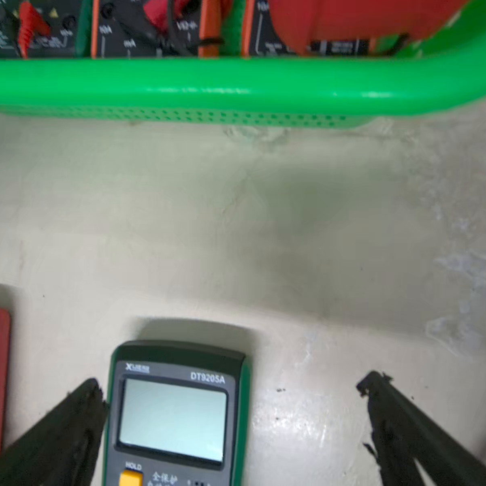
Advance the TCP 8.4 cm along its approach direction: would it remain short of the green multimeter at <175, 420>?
nope
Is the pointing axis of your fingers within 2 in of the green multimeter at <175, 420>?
nope
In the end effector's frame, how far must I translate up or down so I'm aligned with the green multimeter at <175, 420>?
6.8 cm down
